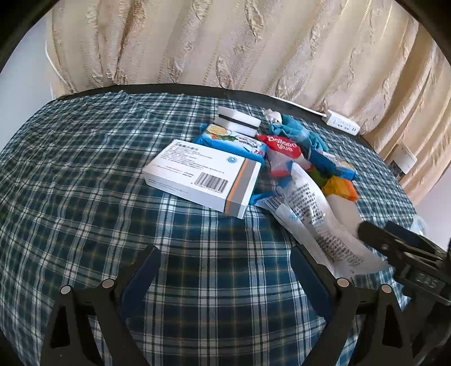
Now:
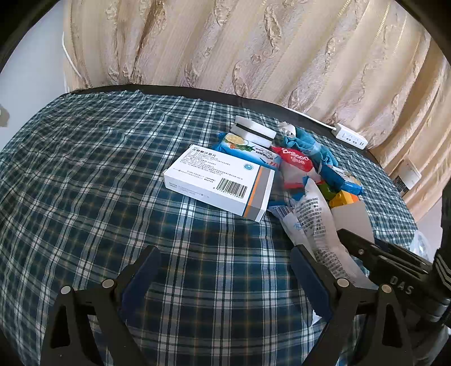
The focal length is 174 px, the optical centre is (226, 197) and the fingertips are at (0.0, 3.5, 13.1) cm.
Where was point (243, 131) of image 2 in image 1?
[226, 121]
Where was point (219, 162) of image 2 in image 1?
[200, 156]
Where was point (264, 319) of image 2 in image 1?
[253, 316]
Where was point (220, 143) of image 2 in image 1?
[201, 135]
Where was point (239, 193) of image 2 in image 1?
[219, 188]
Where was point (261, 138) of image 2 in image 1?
[244, 127]
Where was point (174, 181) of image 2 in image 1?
[153, 177]
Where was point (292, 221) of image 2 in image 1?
[286, 212]
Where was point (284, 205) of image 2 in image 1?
[273, 197]
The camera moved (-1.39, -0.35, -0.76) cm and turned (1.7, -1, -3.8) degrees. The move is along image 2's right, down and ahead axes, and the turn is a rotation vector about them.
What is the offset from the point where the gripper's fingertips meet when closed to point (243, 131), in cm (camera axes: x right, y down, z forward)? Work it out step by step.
Match in image 1: (226, 121)
Lens distortion: small
Without the rotation = (226, 121) rotated by (-1.7, 1, 3.8) degrees = (234, 127)
Shift in x = 234 - 243 = -9 px, too small to triangulate
Depth ≈ 22.5 cm
Right of the camera ≈ 2.3 cm
Down from the camera ≈ -9.1 cm
From the fingertips = (right, down, depth) - fingertips = (2.3, -9.1, 22.5) - (0.0, 3.5, 13.1) = (2.3, -12.6, 9.4) cm
Between the fingers? no
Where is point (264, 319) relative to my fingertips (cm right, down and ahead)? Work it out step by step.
Match in image 1: (253, 316)
Lens distortion: too large to triangulate
Depth ≈ 11.1 cm
Right of the camera ≈ 2.9 cm
Down from the camera ≈ 9.6 cm
From the fingertips = (right, down, depth) - fingertips = (2.9, 9.6, 11.1) - (0.0, 3.5, 13.1) = (2.9, 6.1, -2.0) cm
Between the fingers? no
